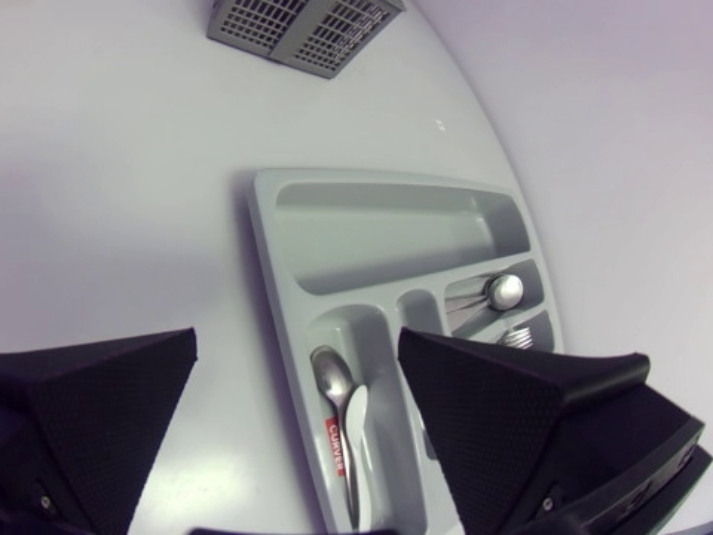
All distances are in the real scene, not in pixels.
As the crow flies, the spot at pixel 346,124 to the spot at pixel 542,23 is 61 cm.
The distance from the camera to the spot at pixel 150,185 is 18 cm.
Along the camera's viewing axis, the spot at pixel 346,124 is 32 cm out.
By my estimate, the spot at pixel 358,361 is 23 cm from the camera.
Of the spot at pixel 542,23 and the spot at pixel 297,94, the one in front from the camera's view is the spot at pixel 297,94.
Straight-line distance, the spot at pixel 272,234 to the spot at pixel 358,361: 11 cm.
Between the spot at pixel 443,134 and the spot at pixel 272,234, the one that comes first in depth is the spot at pixel 272,234.
